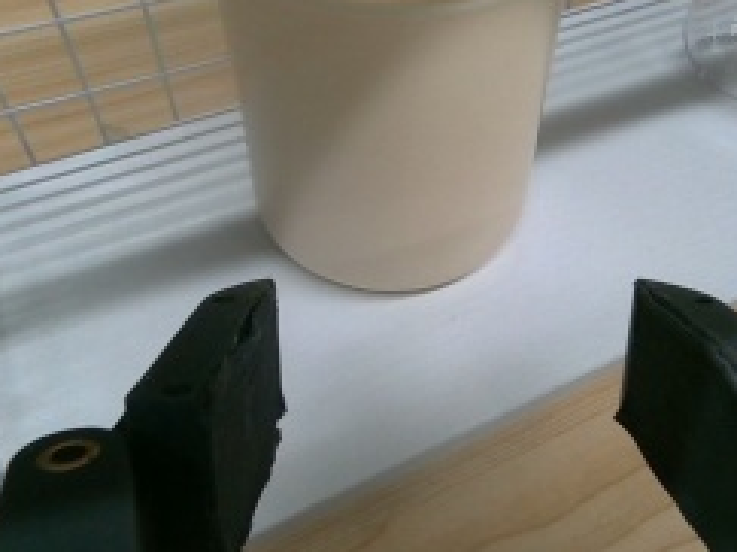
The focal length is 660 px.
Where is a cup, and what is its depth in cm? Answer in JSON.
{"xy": [389, 22], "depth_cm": 12.7}
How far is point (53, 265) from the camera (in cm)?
20.1
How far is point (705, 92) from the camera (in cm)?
25.6
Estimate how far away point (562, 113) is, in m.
0.247
